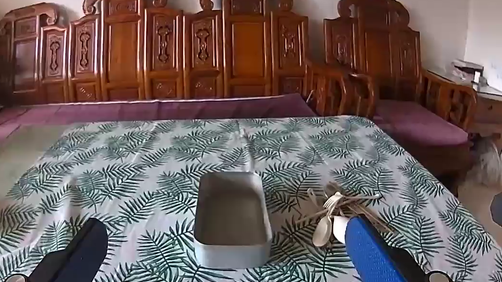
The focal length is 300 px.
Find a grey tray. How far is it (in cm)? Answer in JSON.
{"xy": [233, 232], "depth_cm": 51.1}
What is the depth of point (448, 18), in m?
1.560
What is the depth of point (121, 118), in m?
1.339
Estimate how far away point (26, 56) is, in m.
1.535
